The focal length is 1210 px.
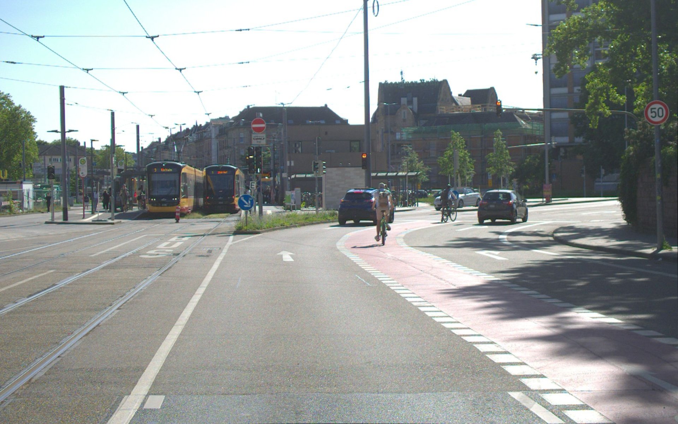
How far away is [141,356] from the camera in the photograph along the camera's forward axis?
1145 centimetres

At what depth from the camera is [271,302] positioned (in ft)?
56.5

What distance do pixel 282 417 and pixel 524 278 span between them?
45.2 ft

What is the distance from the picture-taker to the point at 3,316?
15.7 meters

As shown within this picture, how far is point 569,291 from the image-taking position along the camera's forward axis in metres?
18.9

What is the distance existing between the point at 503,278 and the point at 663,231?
17.5 metres

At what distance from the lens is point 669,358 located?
11024 mm

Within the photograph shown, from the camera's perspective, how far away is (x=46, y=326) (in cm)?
1423

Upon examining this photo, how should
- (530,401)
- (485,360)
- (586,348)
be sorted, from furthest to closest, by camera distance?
1. (586,348)
2. (485,360)
3. (530,401)

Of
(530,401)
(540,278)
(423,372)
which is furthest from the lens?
(540,278)

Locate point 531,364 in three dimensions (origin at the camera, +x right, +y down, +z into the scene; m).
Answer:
(1.74, 1.39, 10.83)

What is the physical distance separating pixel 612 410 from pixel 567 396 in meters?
0.57

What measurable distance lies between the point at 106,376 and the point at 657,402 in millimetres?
4539

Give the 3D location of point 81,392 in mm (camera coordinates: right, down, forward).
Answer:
(-1987, 1427, 9416)

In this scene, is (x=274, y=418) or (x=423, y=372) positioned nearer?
(x=274, y=418)

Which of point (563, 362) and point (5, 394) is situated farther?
point (563, 362)

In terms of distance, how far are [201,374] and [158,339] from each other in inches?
106

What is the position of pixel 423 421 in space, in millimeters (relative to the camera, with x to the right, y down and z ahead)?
(592, 1442, 8218)

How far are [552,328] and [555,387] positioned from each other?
443cm

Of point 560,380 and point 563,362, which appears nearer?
point 560,380

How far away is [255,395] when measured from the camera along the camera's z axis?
9299 millimetres

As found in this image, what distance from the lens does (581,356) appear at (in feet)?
37.0

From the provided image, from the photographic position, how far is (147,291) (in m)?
19.6
